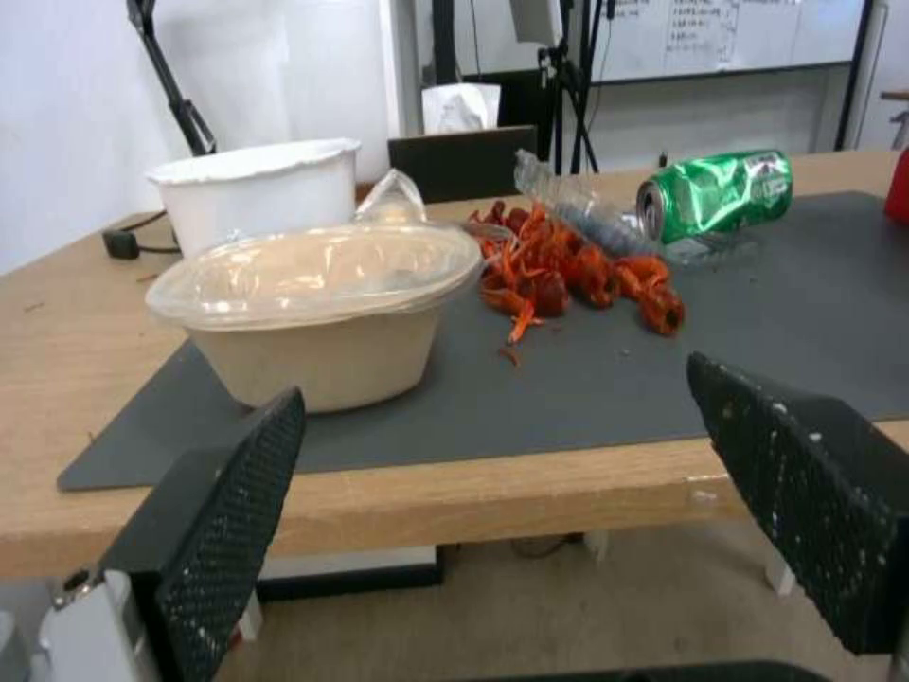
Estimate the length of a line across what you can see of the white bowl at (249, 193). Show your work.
True size ≈ 18.8 cm
Opposite edges: (168, 212), (354, 170)
Size in pixels = √((354 − 168)² + (212 − 170)²) = 191 px
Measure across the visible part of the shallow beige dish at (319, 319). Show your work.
True size ≈ 13.0 cm
Opposite edges: (307, 233), (332, 409)
Size in pixels = √((332 − 307)² + (409 − 233)²) = 178 px
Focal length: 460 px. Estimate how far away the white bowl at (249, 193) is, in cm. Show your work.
Distance from the camera = focal length × true size ÷ size in pixels = 460 × 18.8 ÷ 191 = 45.3 cm
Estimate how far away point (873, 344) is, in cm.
31.0
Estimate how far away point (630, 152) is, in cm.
273.0
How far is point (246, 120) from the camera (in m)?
0.79
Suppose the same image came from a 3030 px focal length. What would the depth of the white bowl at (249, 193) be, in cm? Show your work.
Distance from the camera = focal length × true size ÷ size in pixels = 3030 × 18.8 ÷ 191 = 298.2 cm
